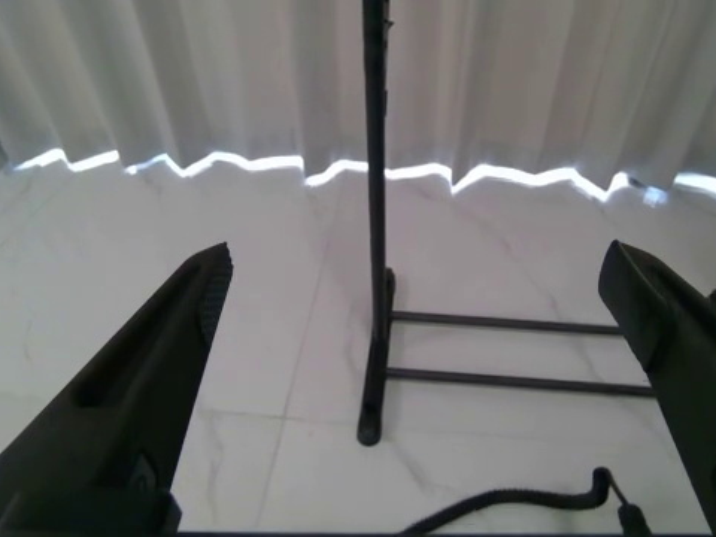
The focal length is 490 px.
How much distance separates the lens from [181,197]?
137.0 cm

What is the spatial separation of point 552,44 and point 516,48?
3.32 inches

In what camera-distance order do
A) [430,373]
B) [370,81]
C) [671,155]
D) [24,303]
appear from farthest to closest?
[671,155] → [24,303] → [430,373] → [370,81]

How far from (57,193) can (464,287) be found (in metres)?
1.17

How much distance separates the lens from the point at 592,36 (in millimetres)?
1127

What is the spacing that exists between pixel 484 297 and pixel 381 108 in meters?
0.58

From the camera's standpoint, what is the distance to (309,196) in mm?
1365

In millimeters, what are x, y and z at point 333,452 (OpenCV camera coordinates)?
(-37, 309, 803)

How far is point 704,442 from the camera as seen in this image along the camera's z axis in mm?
142

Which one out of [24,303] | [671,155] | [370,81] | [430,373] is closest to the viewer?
[370,81]

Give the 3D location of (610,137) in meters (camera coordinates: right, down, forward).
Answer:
(0.683, -0.351, 1.246)

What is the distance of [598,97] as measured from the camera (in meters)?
1.21

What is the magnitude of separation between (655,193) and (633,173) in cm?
8.3

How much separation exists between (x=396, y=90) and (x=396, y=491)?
3.239 ft

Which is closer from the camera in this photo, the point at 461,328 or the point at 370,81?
the point at 370,81

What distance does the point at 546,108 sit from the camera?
1242 mm

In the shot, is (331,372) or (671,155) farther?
(671,155)

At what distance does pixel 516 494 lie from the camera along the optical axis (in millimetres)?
735

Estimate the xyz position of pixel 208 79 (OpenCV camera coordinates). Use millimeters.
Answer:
(-407, -521, 1338)

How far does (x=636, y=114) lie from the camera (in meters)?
1.20

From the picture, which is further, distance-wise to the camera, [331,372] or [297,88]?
[297,88]

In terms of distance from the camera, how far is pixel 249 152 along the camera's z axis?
1.47m

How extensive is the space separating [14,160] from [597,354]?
1695 mm
